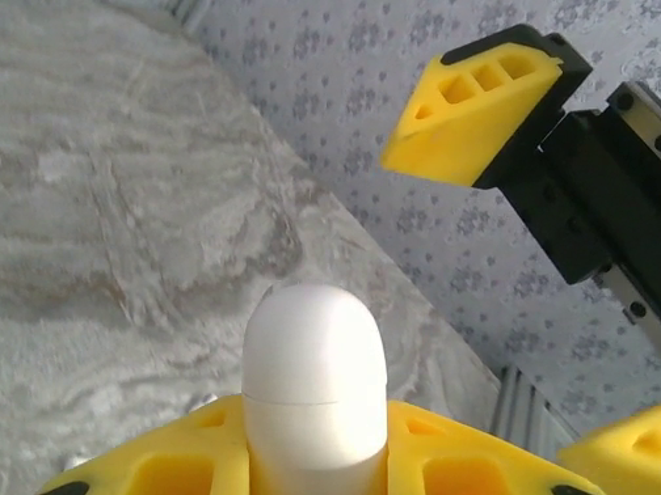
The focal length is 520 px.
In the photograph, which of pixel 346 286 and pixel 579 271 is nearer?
pixel 579 271

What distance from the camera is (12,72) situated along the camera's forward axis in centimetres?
44.2

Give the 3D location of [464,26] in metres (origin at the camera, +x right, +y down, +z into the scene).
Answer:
(0.173, -0.285, 0.666)

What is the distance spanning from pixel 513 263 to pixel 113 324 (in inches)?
21.89

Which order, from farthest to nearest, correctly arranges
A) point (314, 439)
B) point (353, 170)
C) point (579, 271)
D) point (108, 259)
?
point (353, 170) → point (108, 259) → point (579, 271) → point (314, 439)

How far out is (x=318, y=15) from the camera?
0.734 m

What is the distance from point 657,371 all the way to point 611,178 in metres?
0.665

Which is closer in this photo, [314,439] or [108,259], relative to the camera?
[314,439]

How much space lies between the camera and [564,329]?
2.398 ft

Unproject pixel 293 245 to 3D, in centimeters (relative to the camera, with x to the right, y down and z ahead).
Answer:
(-4.2, -0.2, 57.5)

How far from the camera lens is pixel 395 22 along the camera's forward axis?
2.288 feet

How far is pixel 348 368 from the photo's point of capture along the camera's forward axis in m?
0.072

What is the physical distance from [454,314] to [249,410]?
0.742 metres

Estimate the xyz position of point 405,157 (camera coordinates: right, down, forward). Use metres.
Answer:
(0.024, -0.029, 0.168)

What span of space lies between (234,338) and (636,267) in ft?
1.071

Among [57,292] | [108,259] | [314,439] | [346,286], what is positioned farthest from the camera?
[346,286]

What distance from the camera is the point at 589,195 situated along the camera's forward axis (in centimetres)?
16.9

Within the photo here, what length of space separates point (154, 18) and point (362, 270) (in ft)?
1.472

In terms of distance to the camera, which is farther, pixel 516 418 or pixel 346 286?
pixel 516 418

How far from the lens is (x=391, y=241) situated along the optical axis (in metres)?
0.791

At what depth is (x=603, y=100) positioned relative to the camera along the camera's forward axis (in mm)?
631

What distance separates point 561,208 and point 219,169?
17.73 inches

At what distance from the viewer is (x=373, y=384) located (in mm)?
75
